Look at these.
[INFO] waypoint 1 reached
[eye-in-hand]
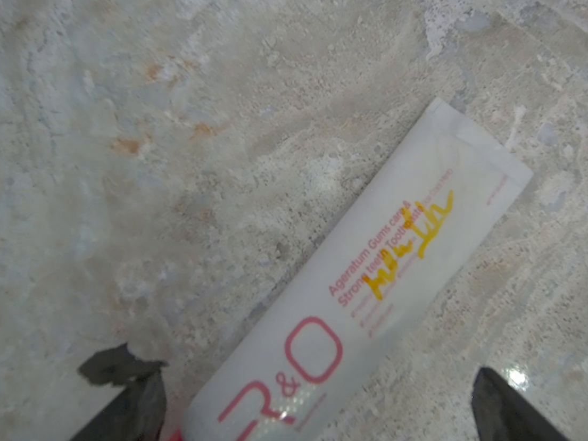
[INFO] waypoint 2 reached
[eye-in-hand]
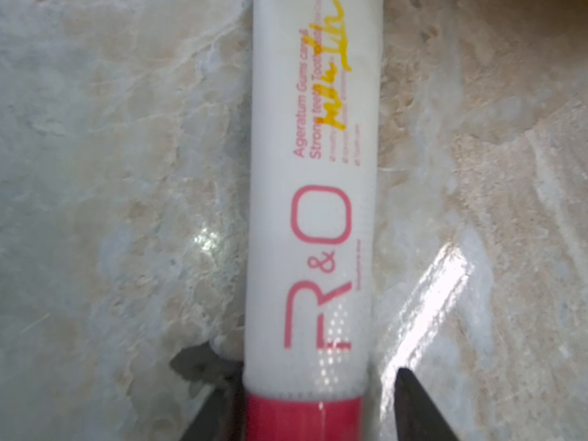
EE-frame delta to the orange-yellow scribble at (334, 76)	0.00 m to the right, then 0.07 m up, then 0.04 m forward
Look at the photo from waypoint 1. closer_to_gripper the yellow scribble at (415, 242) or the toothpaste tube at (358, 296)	The toothpaste tube
